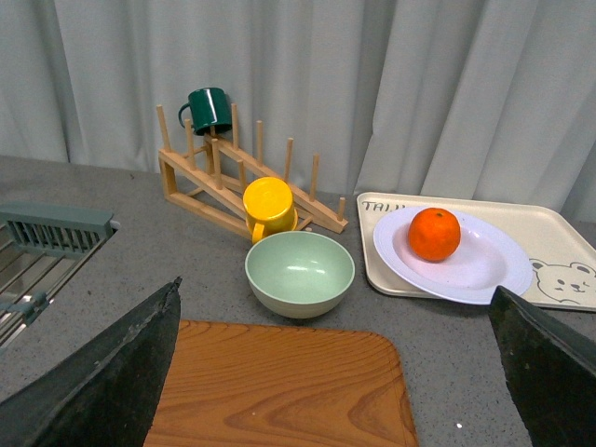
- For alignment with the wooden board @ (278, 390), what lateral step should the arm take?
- It's 2.9 cm to the left.
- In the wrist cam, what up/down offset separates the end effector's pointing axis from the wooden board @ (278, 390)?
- Approximately 25.9 cm down.
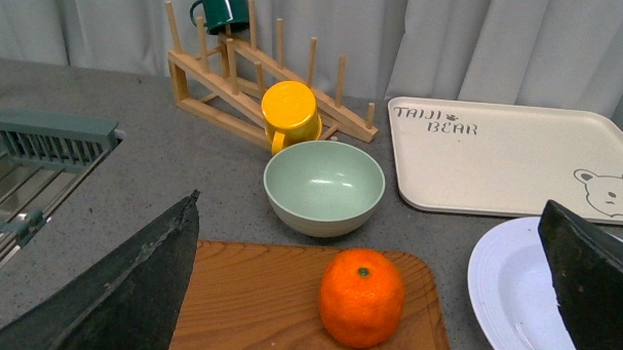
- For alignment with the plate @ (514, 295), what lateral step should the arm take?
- It's 17.1 cm to the right.
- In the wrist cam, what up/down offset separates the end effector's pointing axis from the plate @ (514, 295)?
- Approximately 26.3 cm down.
